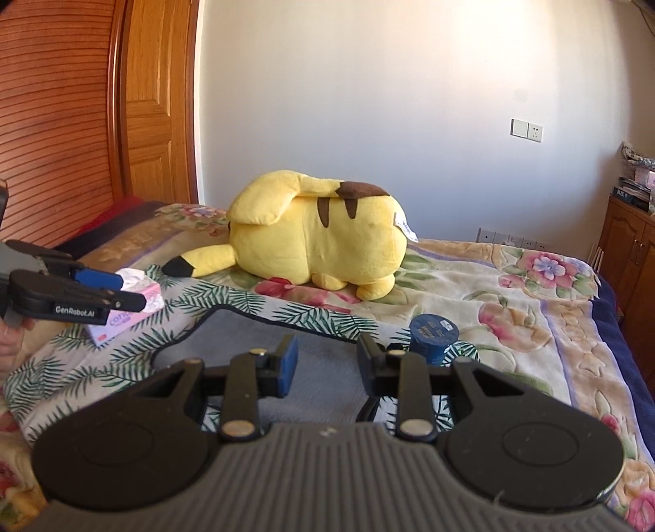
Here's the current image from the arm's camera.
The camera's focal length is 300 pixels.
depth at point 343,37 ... 122.6 centimetres
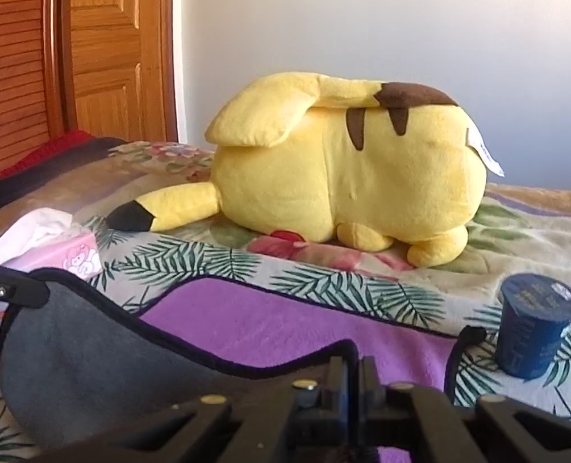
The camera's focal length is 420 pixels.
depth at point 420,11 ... 128.1 centimetres
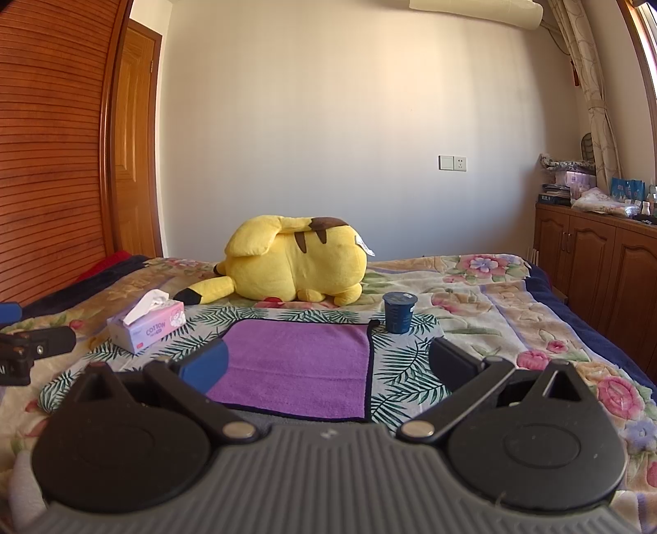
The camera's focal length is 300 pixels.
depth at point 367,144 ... 163.5 centimetres
